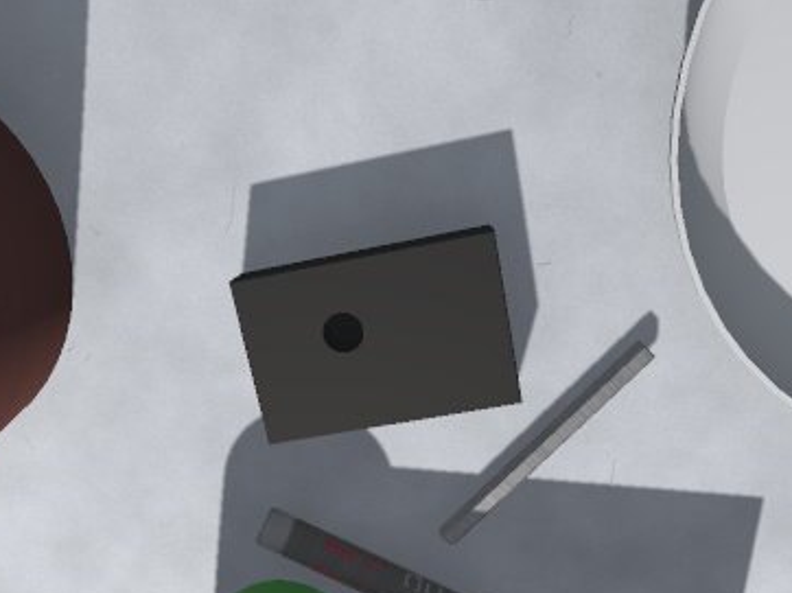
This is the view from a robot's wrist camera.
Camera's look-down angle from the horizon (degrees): 79 degrees
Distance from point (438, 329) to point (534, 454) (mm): 50 millimeters
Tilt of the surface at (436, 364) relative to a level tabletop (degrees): 0 degrees
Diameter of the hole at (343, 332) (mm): 11 millimeters
